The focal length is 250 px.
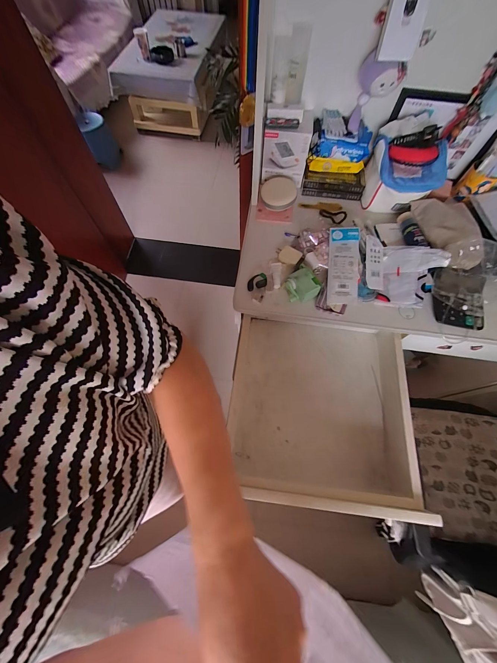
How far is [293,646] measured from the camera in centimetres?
18.4

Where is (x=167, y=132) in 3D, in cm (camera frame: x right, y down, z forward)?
(-66.4, -163.4, 208.4)

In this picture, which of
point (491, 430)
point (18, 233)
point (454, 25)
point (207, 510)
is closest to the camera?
point (18, 233)

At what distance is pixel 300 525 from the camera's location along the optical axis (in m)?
1.179

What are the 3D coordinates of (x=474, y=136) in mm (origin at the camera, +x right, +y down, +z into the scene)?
(633, -546, 710)

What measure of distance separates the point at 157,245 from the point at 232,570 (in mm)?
1874

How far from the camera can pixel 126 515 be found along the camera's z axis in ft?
1.054

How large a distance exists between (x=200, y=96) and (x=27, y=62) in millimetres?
1187

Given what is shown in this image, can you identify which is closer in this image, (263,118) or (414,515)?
(414,515)

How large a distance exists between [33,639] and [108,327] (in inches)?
8.12

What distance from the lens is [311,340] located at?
0.745m

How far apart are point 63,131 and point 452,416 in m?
1.969

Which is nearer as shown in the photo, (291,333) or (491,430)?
(291,333)

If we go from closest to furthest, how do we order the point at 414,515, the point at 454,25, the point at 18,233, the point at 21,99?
the point at 18,233 < the point at 414,515 < the point at 454,25 < the point at 21,99

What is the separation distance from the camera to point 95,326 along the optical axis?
0.667ft

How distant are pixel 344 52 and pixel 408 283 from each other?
1.947 ft

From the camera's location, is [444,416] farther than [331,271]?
Yes

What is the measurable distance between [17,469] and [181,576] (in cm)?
19.1

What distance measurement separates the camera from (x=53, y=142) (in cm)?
115.3

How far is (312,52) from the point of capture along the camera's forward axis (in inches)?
23.90

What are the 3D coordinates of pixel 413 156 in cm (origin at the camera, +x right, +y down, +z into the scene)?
(44.3, -46.8, 67.8)

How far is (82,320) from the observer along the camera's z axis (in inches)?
7.47

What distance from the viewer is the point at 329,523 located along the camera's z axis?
115.4 cm
